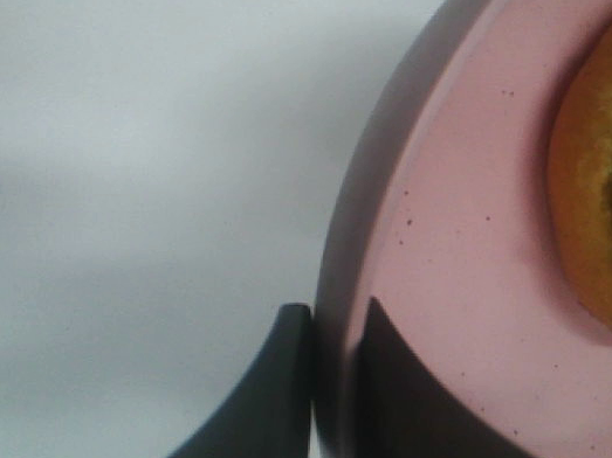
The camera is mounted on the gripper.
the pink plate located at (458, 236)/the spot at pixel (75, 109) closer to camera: pink plate located at (458, 236)
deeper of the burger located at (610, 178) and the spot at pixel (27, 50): spot at pixel (27, 50)
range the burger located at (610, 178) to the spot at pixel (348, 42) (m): 0.148
